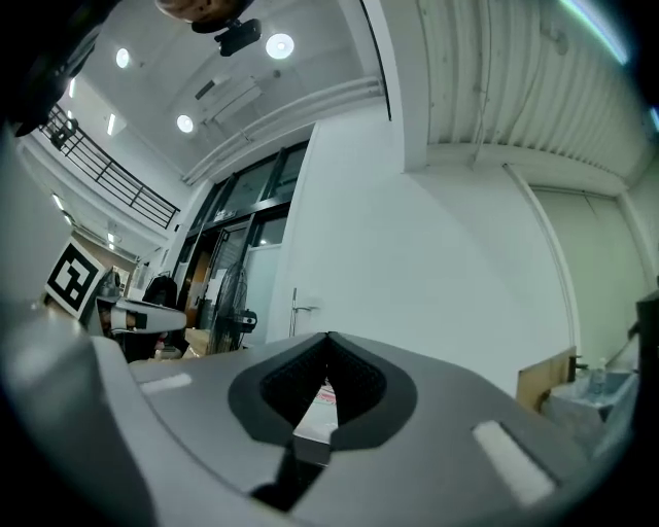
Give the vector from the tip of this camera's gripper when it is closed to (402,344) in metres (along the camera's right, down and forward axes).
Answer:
(0.416, 0.432, 0.653)

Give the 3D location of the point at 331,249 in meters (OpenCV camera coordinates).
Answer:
(0.016, -0.063, 1.175)

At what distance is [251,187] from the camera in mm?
2882

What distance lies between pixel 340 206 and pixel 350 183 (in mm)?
290

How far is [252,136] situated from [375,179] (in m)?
3.40

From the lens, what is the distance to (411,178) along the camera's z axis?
118.4cm

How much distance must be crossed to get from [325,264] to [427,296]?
0.71 metres

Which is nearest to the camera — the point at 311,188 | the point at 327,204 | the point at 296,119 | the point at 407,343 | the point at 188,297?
the point at 407,343

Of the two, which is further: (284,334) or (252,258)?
(252,258)

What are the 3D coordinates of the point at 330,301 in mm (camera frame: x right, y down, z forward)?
(7, 289, 1017)

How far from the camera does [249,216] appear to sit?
2.25m

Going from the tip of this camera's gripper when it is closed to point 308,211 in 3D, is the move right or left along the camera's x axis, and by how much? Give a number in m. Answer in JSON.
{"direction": "left", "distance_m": 0.188}

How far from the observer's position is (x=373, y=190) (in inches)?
49.90

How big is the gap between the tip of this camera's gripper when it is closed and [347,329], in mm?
893

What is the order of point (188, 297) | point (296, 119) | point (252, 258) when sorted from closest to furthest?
point (252, 258)
point (188, 297)
point (296, 119)

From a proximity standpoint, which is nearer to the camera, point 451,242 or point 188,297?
point 451,242

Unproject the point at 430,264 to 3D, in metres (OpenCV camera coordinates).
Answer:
(0.640, 0.039, 0.876)

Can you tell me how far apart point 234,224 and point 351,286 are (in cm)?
234.0

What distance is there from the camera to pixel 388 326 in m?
0.83

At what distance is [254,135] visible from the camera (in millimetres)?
2829

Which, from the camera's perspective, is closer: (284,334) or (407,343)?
(407,343)

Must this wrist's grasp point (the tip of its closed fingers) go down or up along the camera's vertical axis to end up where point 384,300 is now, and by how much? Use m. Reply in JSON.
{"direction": "down", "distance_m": 0.203}

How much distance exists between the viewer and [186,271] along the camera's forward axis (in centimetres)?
239.2

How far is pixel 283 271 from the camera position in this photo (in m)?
1.25

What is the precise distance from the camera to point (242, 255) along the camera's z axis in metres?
1.94

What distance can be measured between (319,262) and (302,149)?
2.91m

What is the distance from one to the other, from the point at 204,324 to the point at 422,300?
8.677ft
